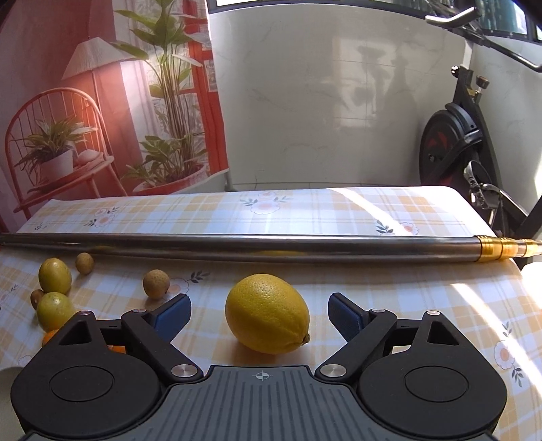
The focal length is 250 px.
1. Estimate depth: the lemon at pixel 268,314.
0.150 m
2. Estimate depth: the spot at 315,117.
1.137 m
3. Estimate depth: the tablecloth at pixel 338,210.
0.317 m
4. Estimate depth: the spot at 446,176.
0.786 m
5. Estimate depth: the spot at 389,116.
1.053 m
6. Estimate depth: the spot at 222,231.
0.306 m
